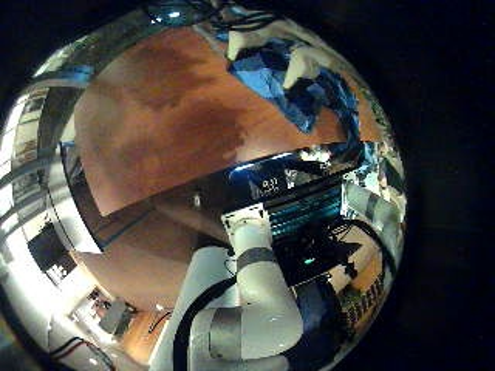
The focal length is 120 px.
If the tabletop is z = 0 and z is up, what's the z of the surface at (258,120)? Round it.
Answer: Around 0 centimeters.
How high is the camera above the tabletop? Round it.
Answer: Around 28 centimeters.
